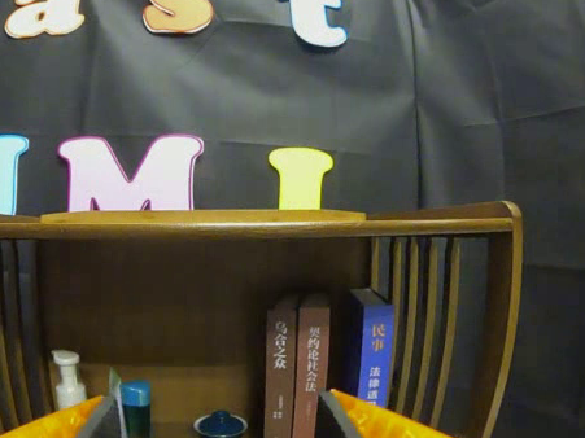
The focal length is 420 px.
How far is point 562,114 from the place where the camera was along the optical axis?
2.559 ft

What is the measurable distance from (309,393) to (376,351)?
10.1cm

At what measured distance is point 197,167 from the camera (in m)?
0.950

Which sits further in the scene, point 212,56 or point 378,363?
point 212,56

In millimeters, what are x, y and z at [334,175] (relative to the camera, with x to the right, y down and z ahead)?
(104, -122, 1041)

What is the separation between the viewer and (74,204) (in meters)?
0.866

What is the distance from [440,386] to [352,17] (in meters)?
1.117

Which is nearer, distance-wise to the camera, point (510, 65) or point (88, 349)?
point (88, 349)

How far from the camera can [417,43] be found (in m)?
1.146

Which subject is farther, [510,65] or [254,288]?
[510,65]

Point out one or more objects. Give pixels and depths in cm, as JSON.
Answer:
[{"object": "white pump bottle", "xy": [68, 380], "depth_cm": 45.6}, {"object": "teal-capped bottle", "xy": [136, 408], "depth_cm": 46.7}, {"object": "small blue bowl", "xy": [219, 426], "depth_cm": 51.9}]

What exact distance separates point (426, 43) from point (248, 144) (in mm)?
665

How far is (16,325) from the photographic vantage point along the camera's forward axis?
46.1cm

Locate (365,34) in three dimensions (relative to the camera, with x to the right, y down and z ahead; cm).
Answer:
(23.1, -60.5, 111.2)

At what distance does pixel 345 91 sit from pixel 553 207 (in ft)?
2.017

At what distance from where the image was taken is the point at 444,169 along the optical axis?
1.092 metres

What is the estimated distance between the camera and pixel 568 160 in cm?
77.3

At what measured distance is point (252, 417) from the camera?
24.28 inches
